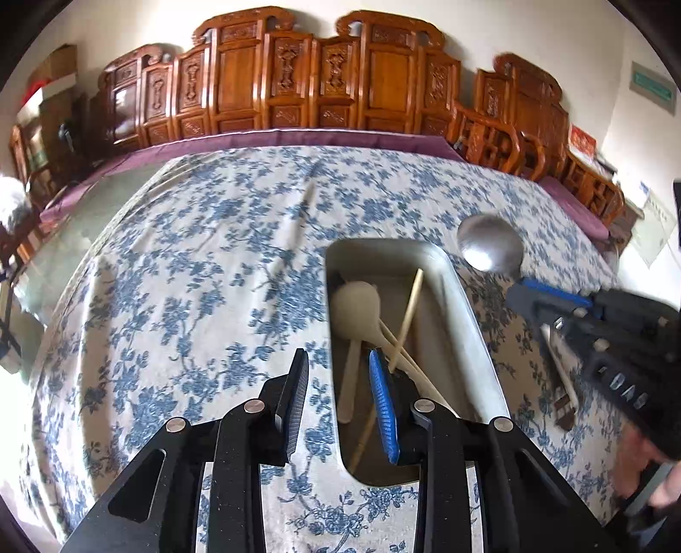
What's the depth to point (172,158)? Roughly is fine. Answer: 844 mm
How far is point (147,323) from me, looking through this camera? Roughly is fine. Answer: 226 mm
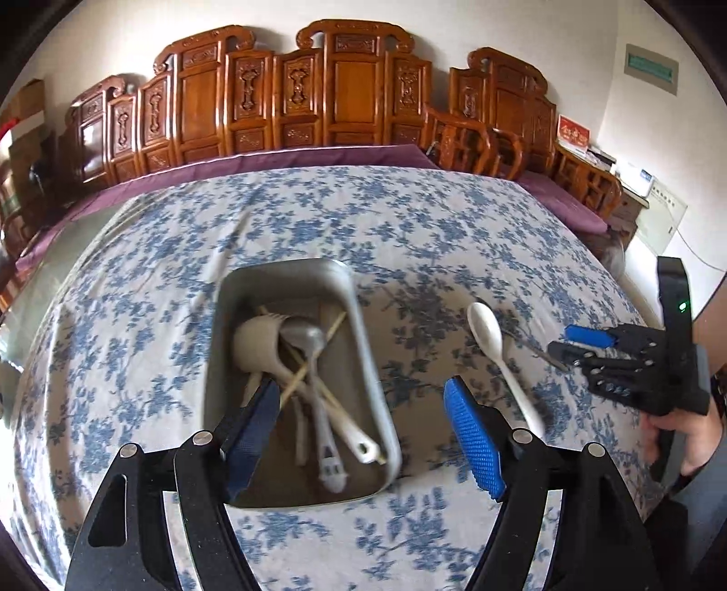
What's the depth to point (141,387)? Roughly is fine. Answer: 206 mm
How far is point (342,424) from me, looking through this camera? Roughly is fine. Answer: 197 mm
